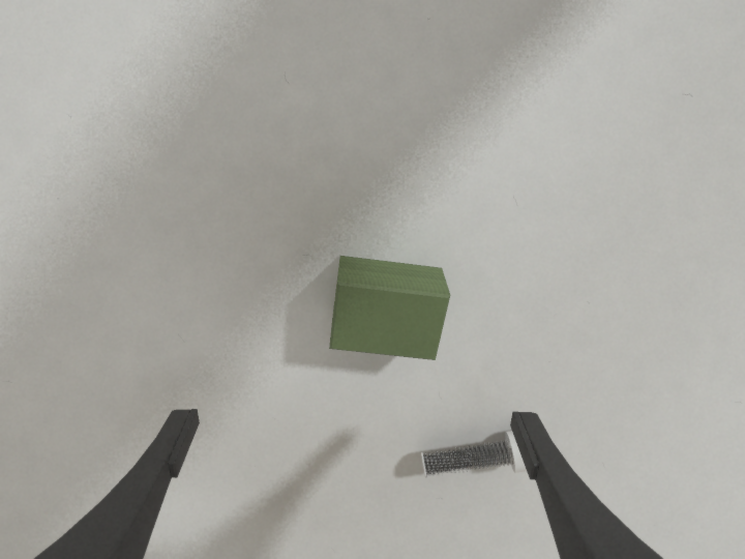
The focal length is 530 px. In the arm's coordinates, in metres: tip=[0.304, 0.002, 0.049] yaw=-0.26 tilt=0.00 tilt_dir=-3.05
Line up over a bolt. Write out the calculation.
Bolt: at (476, 457)
Going straight down, the gripper lands at: (357, 347)
Error right in the picture: about 0.056 m
Error up in the picture: about -0.069 m
Picture right, in the arm's axes = (cos(yaw), sin(yaw)) = (cos(-0.26), sin(-0.26)) = (0.966, -0.257)
Picture up, in the arm's axes = (-sin(yaw), cos(yaw)) = (0.257, 0.966)
Move = error right * picture right + error up * picture up = 0.056 * (0.966, -0.257) + (-0.069) * (0.257, 0.966) = (0.036, -0.081) m
Goal = tip + move = (0.304, 0.002) + (0.036, -0.081) = (0.340, -0.079) m
Length of the move = sqrt(0.036^2 + (-0.081)^2) = 0.089 m
Lined up already (within 0.02 m)? 0.089 >= 0.02, so no
